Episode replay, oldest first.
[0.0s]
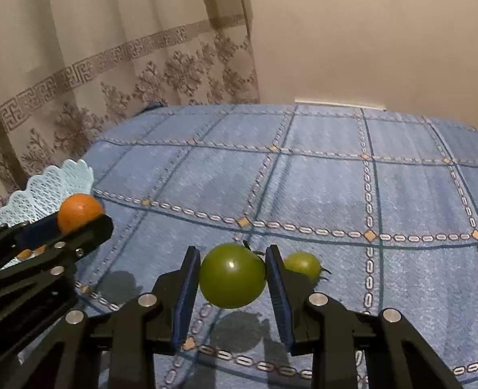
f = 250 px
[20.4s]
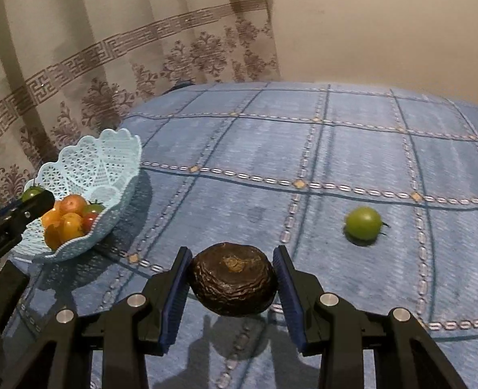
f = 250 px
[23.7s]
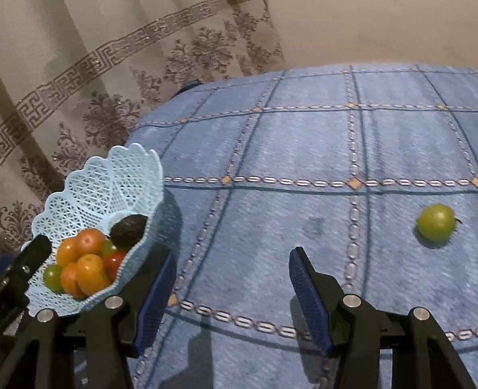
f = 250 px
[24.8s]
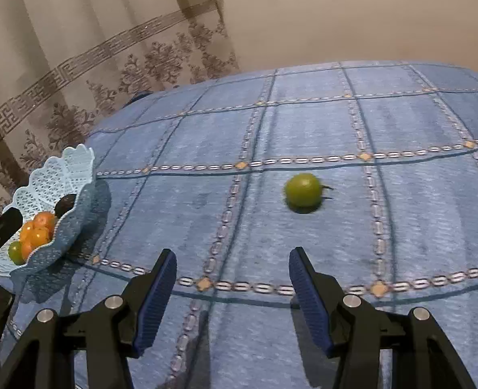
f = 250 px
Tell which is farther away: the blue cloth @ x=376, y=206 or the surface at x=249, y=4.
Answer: The surface at x=249, y=4.
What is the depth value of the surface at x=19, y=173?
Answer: 35.0 centimetres.
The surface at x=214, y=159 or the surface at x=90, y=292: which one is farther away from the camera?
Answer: The surface at x=214, y=159.
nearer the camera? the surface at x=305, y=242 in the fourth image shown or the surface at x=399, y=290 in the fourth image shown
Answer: The surface at x=399, y=290 in the fourth image shown.
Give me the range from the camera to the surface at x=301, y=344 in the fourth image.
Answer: 12.9 centimetres.
